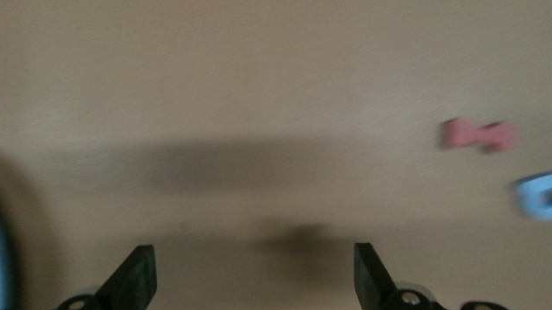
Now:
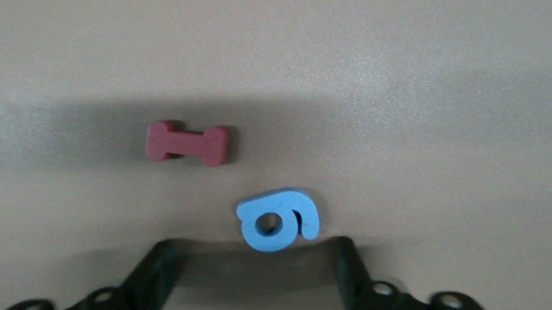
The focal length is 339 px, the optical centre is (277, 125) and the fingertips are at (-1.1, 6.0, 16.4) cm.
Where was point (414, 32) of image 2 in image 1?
out of view
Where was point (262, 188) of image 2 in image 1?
[545, 168]
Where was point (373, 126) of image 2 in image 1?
out of view
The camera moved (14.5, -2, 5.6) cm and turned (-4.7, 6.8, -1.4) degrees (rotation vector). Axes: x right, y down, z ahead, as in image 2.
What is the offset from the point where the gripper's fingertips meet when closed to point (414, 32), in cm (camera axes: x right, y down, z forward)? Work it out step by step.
Match in image 1: out of view, so can't triangulate
Depth by eye ≈ 14.8 cm
Right of the camera = (x - centre x) · depth / focal length = (414 - 277) · 14.8 / 339 = 6.0 cm
Down from the camera = (y - centre y) · depth / focal length = (32 - 125) · 14.8 / 339 = -4.1 cm
From the fingertips = (right, down, depth) - fingertips = (6.0, -4.1, 14.8) - (-1.1, 6.0, 16.4) = (7.1, -10.1, -1.6) cm
Would closing now pinch that exact spot? no
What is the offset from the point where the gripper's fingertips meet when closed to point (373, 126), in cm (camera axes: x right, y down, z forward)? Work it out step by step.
Match in image 1: out of view, so can't triangulate
Depth by eye ≈ 14.9 cm
Right of the camera = (x - centre x) · depth / focal length = (373 - 277) · 14.9 / 339 = 4.2 cm
Down from the camera = (y - centre y) · depth / focal length = (126 - 125) · 14.9 / 339 = 0.0 cm
From the fingertips = (right, down, depth) - fingertips = (4.2, 0.0, 14.9) - (-1.1, 6.0, 16.4) = (5.3, -6.0, -1.5) cm
Would closing now pinch that exact spot? no
